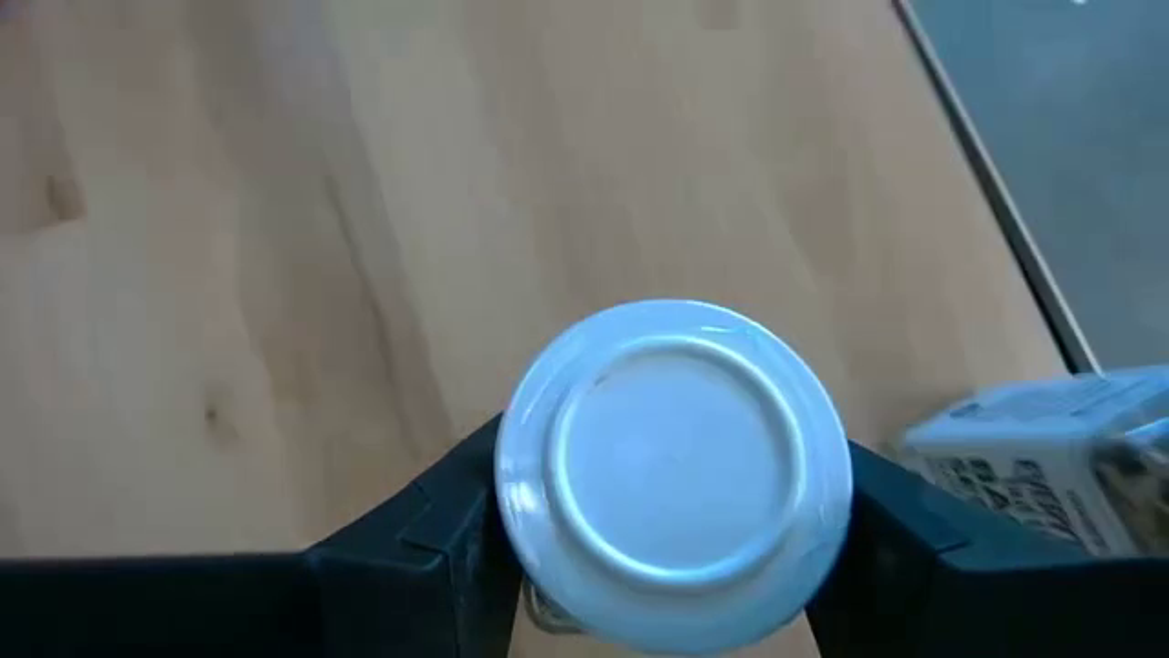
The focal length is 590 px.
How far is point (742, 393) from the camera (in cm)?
7.5
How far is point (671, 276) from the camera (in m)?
0.19
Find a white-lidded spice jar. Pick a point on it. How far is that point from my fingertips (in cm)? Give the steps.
Where the fingertips would meet: pixel (651, 433), depth: about 10.9 cm
White-lidded spice jar: pixel (674, 470), depth: about 7.3 cm
Ahead = object depth - fingertip depth = 7.3 - 10.9 = -3.6 cm
Right of the fingertips: about -0.1 cm
Down from the fingertips: about -0.2 cm
Total distance = sqrt(ahead^2 + right^2 + down^2) = sqrt((-3.6)^2 + (-0.1)^2 + (-0.2)^2) = 3.6 cm
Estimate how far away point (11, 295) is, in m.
0.22
